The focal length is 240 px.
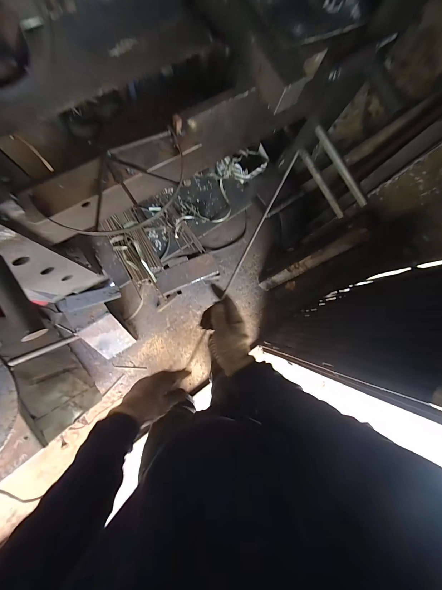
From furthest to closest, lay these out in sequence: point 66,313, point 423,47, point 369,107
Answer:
point 66,313 > point 369,107 > point 423,47

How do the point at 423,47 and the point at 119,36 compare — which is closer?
the point at 119,36

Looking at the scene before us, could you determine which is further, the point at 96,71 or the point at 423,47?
the point at 423,47

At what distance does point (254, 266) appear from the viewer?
137.2 centimetres

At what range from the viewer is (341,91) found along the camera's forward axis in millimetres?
566

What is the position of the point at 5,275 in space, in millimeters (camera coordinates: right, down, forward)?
(-325, -30, 370)

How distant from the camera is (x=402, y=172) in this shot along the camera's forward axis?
72.8 cm

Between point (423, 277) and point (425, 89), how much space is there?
531 mm

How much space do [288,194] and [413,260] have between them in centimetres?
49.4

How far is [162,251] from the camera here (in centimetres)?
91.7

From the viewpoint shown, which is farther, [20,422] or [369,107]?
[369,107]

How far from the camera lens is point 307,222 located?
49.55 inches

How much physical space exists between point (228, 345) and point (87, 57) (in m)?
0.61

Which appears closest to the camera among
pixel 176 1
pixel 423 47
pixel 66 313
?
pixel 176 1

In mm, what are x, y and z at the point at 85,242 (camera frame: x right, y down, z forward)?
(-476, -185, 858)

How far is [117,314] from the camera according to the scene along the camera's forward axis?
112.6cm

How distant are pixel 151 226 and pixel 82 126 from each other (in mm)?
830

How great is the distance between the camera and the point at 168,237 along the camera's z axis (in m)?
0.93

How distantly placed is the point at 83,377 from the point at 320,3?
55.02 inches

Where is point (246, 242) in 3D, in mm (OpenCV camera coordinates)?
(144, -293, 1360)

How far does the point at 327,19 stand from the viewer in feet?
1.31

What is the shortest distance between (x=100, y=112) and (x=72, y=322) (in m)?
1.10

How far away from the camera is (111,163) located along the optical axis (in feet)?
1.20
